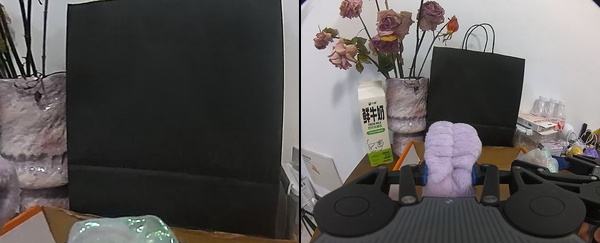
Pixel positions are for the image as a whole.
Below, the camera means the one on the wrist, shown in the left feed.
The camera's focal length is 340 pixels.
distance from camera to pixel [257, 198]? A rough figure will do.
roughly 0.33 meters
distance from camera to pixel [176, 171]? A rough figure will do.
roughly 0.37 meters
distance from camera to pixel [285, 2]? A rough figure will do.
roughly 0.41 meters
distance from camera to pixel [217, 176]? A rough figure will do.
roughly 0.35 meters
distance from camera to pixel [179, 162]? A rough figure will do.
roughly 0.36 meters
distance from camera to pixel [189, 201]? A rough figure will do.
roughly 0.36 meters
